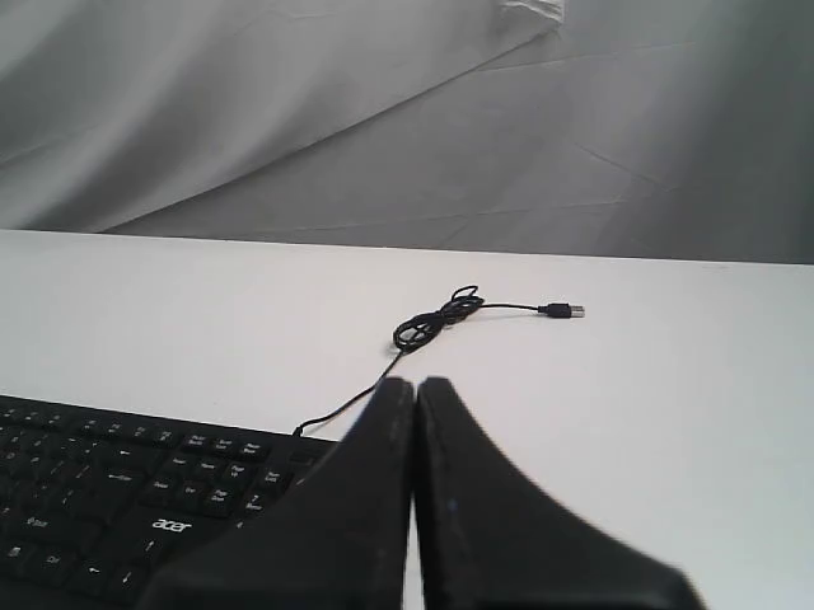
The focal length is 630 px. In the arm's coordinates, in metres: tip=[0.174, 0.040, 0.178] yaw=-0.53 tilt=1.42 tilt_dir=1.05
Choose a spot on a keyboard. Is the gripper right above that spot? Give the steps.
Keyboard: at (116, 497)
Going straight down, the gripper lands: below the picture
Offset right in the picture ≈ -0.165 m
Offset up in the picture ≈ 0.155 m
Picture right, in the arm's axes = (cos(yaw), sin(yaw)) = (cos(-0.53), sin(-0.53)) = (0.863, -0.506)
Picture up, in the arm's axes = (-sin(yaw), cos(yaw)) = (0.506, 0.863)
Move = offset right * picture right + offset up * picture up = -0.165 * (0.863, -0.506) + 0.155 * (0.506, 0.863) = (-0.064, 0.217) m
Goal = tip + move = (0.174, 0.040) + (-0.064, 0.217) = (0.110, 0.257) m
Length of the move = sqrt((-0.064)^2 + 0.217^2) = 0.226 m
Lined up (within 0.02 m)? 0.226 >= 0.02, so no
